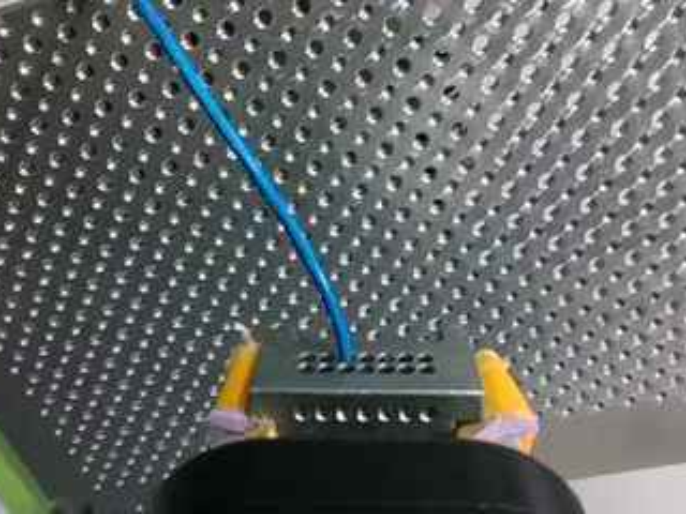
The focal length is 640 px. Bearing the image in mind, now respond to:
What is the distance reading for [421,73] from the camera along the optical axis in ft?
1.084

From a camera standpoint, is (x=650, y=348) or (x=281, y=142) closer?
(x=281, y=142)

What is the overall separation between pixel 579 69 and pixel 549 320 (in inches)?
6.02

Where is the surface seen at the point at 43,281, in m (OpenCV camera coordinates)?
(-0.190, 0.016, 0.417)

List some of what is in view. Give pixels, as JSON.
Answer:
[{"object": "blue cable", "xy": [256, 170]}, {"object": "dark grey connector", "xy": [363, 390]}]

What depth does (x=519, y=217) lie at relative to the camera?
14.50 inches

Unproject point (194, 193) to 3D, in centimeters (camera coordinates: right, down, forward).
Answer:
(-8.5, -3.6, 37.4)

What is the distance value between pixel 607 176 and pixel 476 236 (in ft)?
0.252

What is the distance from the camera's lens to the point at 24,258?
40.6 centimetres

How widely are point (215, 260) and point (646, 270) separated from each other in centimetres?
25.7

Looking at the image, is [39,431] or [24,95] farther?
[39,431]

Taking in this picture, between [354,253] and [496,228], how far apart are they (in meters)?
0.084

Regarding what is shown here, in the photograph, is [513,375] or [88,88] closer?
[88,88]

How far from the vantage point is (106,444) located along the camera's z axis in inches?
19.06

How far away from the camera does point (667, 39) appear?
31.2 centimetres

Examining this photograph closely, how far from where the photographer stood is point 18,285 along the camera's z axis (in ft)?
1.380

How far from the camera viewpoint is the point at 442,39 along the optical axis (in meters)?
0.321

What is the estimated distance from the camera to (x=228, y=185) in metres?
0.370
